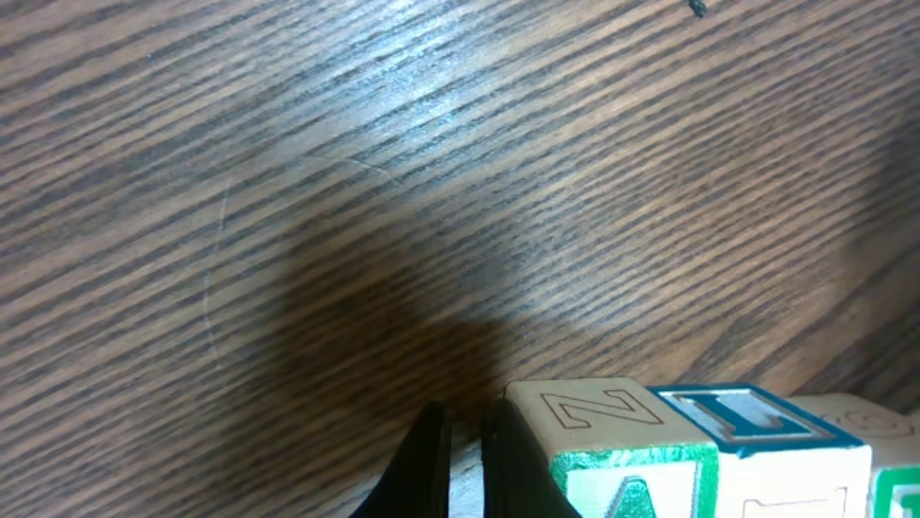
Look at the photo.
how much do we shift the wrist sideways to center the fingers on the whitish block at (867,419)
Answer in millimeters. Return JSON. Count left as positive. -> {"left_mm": -89}
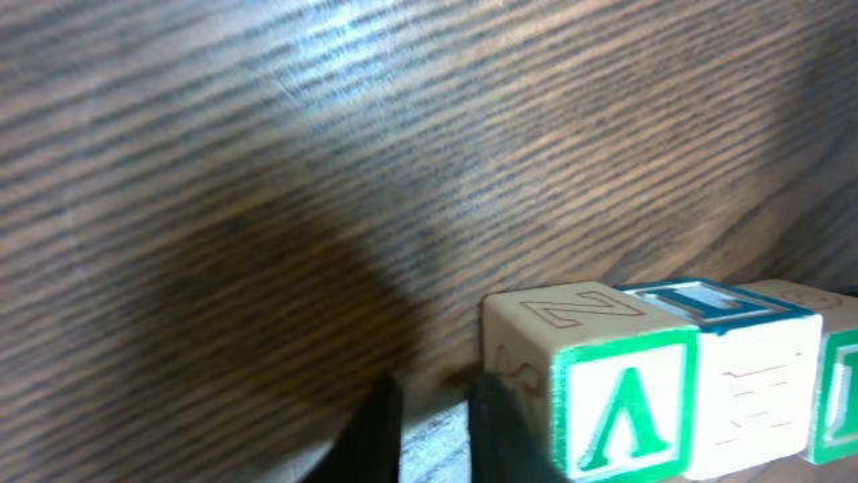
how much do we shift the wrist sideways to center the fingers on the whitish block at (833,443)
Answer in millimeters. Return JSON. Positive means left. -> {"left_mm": -87}
